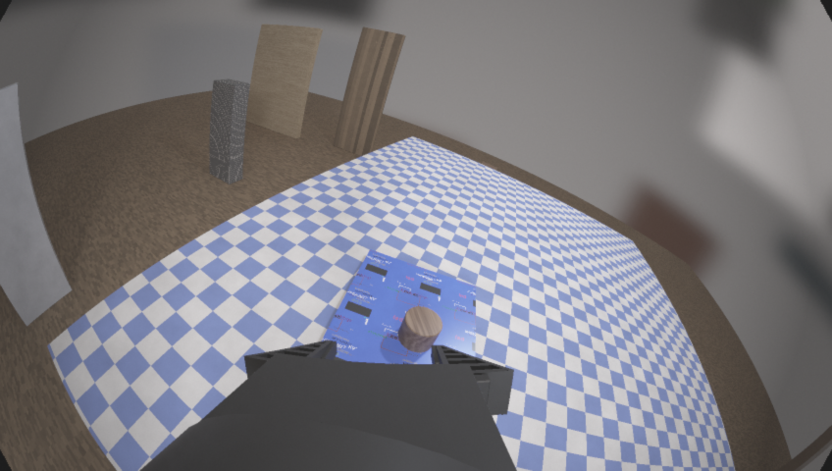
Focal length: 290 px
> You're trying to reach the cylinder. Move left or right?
right
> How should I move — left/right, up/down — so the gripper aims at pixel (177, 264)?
left by 261 millimetres, up by 27 millimetres
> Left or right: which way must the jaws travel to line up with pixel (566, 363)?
right
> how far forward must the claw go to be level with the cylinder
113 millimetres
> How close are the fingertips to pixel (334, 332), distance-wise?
133 millimetres
